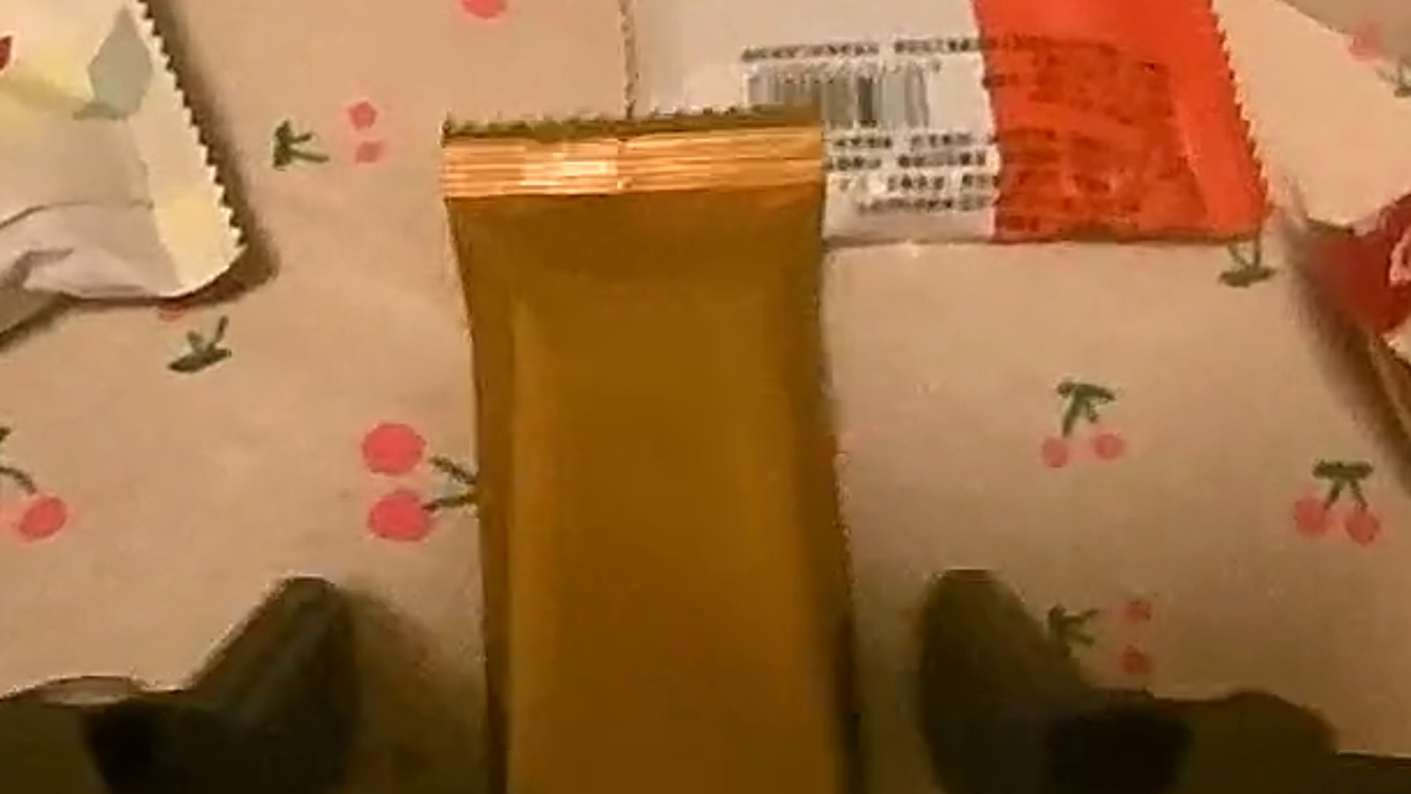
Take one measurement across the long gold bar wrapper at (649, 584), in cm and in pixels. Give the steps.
Real size ~ 3.1 cm
Endpoints: (483, 593), (850, 574)
Size in the image = sqrt((850 - 483)**2 + (593 - 574)**2) = 367 px
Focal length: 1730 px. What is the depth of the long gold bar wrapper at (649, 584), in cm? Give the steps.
Depth = focal length * real size / size in the image = 1730 * 3.1 / 367 = 14.6 cm
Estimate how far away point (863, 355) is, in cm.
18.9
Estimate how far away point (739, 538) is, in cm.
14.3
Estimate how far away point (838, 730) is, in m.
0.136
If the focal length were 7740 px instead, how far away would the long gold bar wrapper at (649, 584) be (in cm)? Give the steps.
Depth = focal length * real size / size in the image = 7740 * 3.1 / 367 = 65.4 cm
